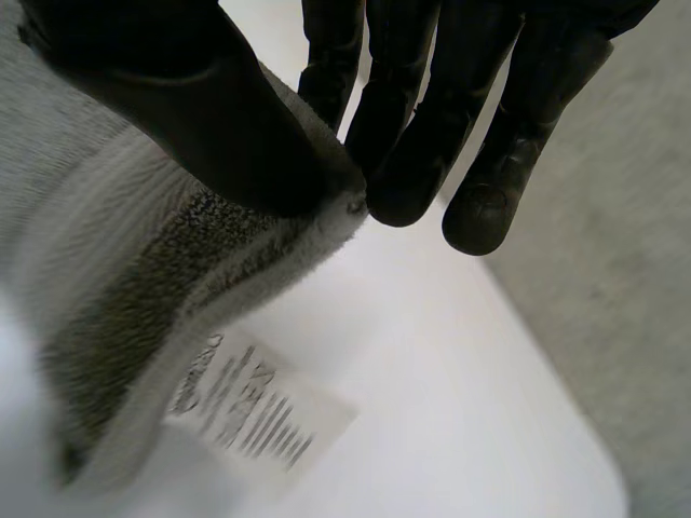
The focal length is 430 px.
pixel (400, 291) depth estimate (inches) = 17.4
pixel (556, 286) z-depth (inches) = 22.9
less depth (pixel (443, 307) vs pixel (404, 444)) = pixel (404, 444)
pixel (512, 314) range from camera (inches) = 23.8
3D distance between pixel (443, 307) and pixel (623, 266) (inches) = 9.9
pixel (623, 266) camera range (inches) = 21.0
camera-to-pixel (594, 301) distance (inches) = 22.0
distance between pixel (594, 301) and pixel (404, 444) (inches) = 15.0
